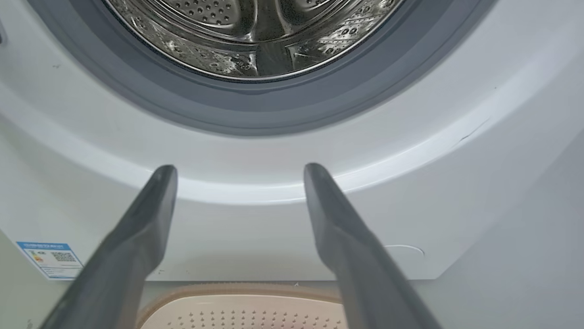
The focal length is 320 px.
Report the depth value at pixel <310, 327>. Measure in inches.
16.3 in, roughly.

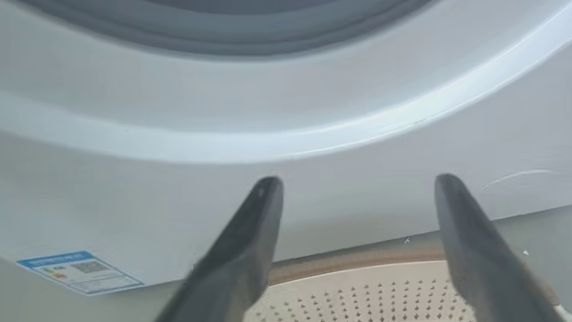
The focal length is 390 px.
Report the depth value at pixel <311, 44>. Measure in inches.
9.4 in, roughly.

